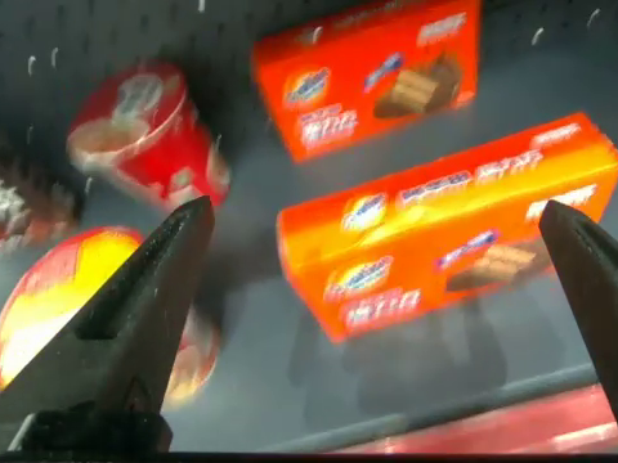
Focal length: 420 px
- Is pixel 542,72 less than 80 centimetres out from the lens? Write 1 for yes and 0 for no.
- 1
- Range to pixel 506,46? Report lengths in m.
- That's 0.386 metres.
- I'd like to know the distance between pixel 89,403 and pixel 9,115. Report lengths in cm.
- About 39.7 centimetres apart.
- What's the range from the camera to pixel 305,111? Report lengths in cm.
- It's about 36.2 centimetres away.
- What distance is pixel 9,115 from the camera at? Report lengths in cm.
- That's 37.8 centimetres.
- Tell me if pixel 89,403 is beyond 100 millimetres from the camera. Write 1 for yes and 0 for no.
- 0
